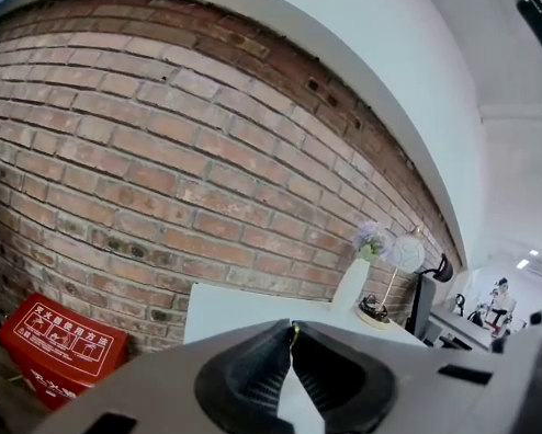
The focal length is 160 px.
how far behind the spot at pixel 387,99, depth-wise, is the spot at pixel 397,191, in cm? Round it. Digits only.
24

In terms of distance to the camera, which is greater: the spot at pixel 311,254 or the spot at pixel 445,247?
spot at pixel 445,247

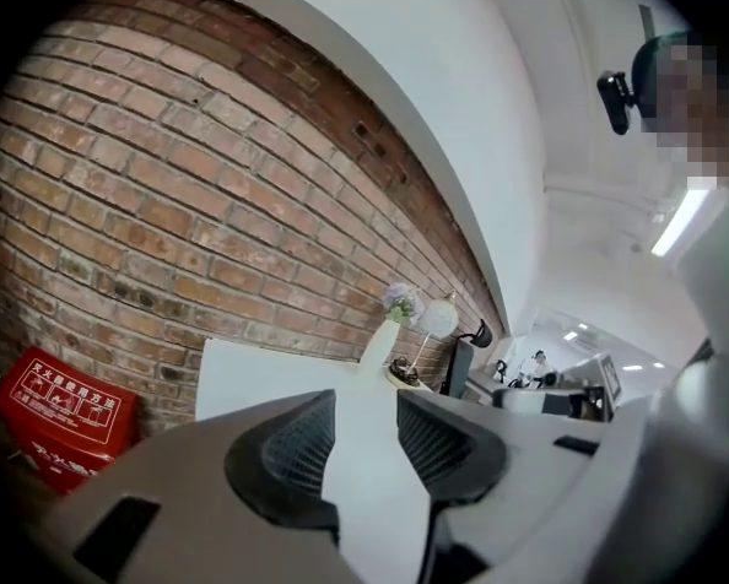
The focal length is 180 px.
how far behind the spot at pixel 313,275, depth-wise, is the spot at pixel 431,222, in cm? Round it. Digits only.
20

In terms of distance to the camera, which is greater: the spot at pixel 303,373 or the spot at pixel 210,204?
spot at pixel 303,373

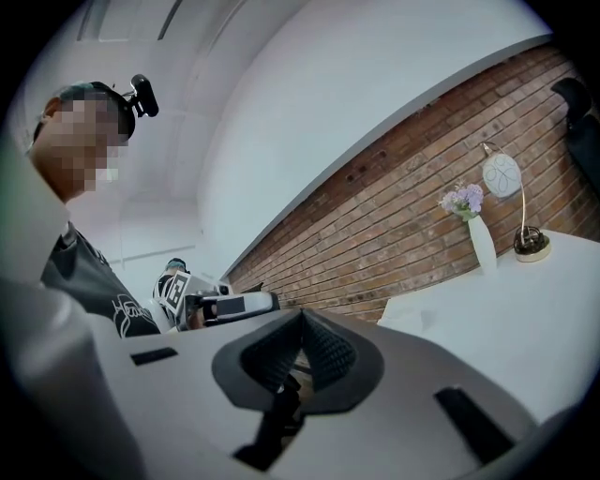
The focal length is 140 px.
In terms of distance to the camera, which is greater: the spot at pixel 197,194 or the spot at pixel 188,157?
spot at pixel 197,194

